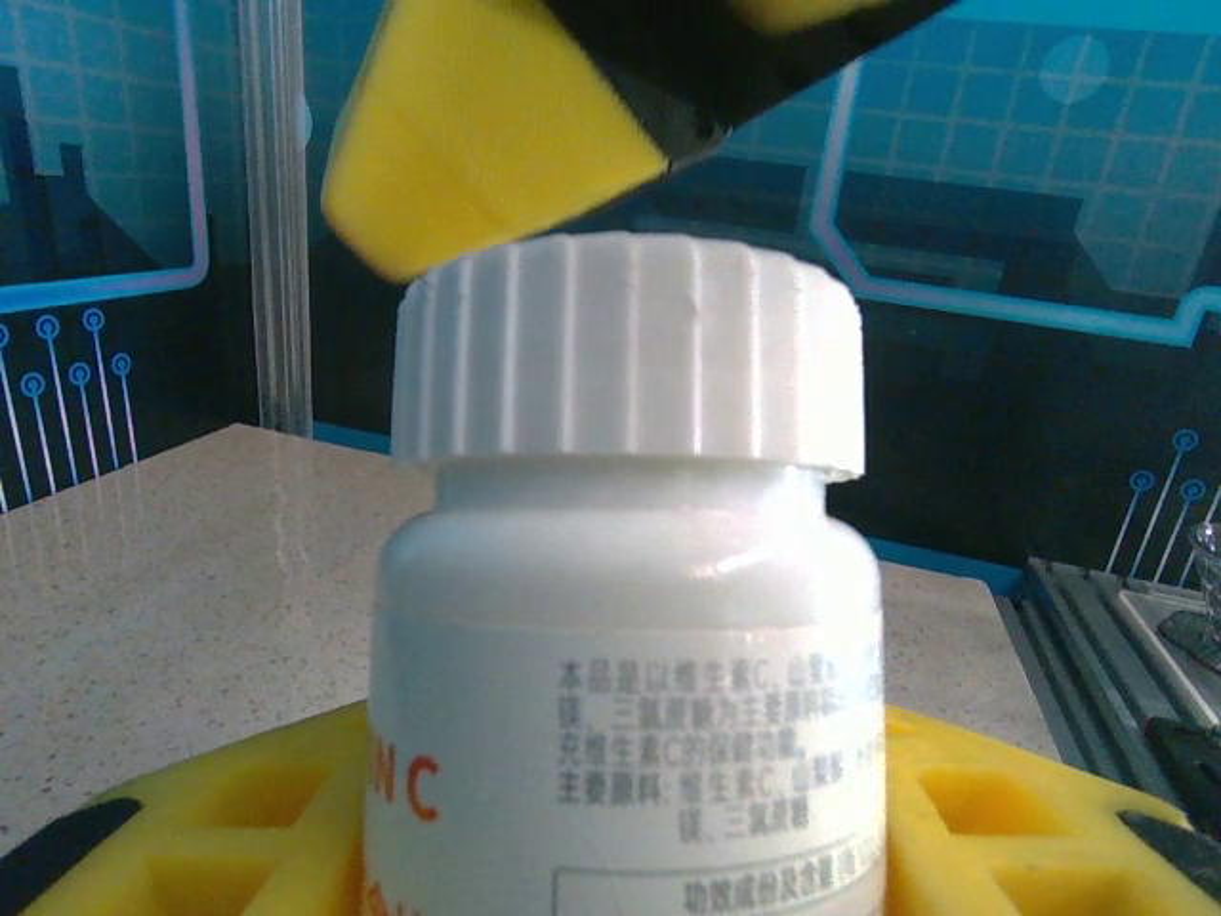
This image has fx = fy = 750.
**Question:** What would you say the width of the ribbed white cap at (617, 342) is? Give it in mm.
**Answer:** 15mm

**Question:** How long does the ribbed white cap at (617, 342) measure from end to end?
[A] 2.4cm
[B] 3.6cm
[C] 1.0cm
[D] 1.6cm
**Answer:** B

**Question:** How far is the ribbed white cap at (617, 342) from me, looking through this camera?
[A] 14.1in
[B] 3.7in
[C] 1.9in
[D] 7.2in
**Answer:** C

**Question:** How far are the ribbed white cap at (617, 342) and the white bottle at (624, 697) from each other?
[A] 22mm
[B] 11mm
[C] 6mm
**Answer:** A

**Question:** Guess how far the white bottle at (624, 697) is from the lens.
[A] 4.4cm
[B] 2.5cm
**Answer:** A

